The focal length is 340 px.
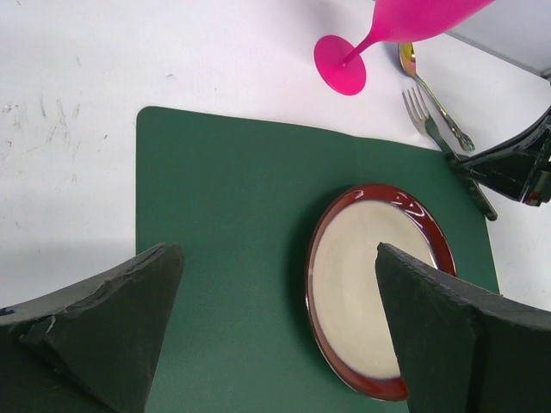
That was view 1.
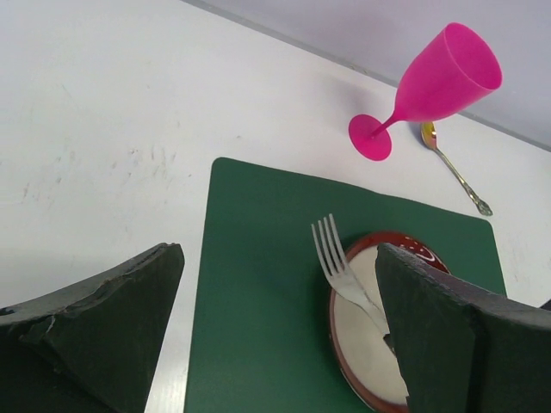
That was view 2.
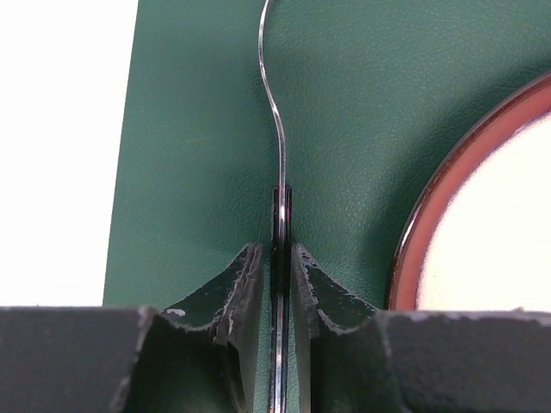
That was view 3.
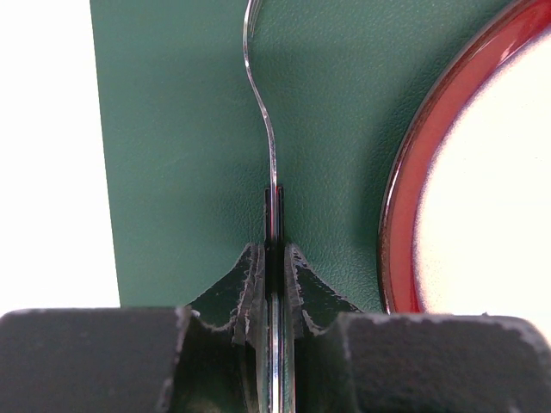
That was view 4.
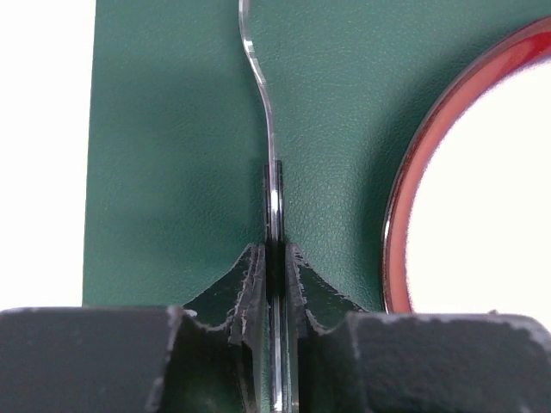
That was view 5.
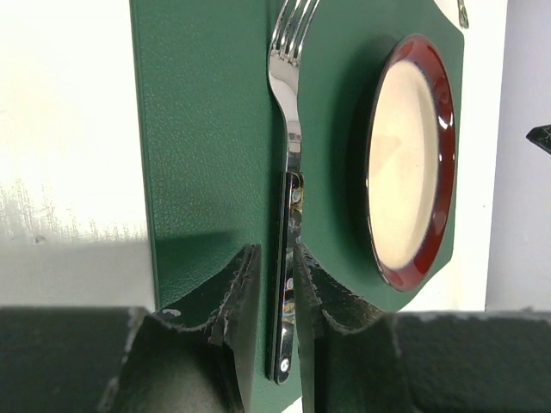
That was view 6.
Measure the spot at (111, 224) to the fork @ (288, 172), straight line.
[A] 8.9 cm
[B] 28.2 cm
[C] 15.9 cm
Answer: A
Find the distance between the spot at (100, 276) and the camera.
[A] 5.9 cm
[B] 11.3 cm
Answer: B
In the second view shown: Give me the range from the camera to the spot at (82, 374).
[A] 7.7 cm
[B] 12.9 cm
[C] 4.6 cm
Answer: A
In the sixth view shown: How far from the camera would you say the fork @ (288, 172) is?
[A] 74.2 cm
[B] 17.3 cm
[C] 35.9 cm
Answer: B
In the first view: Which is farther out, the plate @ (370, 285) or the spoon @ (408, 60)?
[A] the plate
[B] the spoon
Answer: B
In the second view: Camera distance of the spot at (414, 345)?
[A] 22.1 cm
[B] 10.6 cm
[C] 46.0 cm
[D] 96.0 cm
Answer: B
